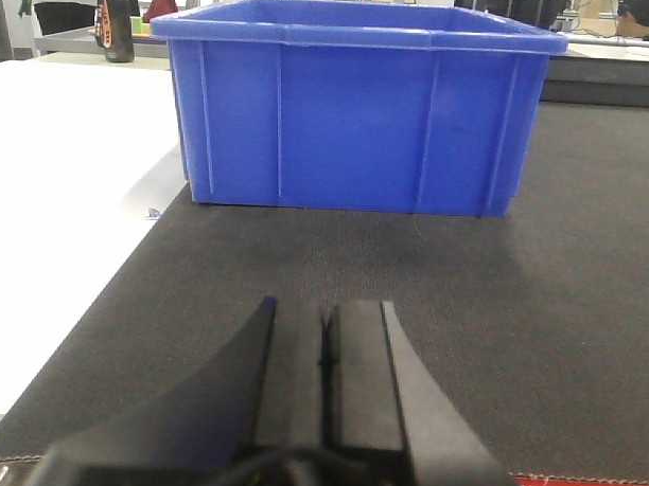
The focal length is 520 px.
Straight-line distance, point [14, 253] to point [296, 392] (millimetres)? Number only. -> 424
Is point [284, 405] more than 59 millimetres from where the picture was taken? Return a boolean. -> true
Give a pixel on the belt, and its distance along the optical axis in millimetres. -> [520, 309], 377 millimetres
Which lies at the greater depth: the blue bin at pixel [354, 110] or point [84, 186]? -> point [84, 186]
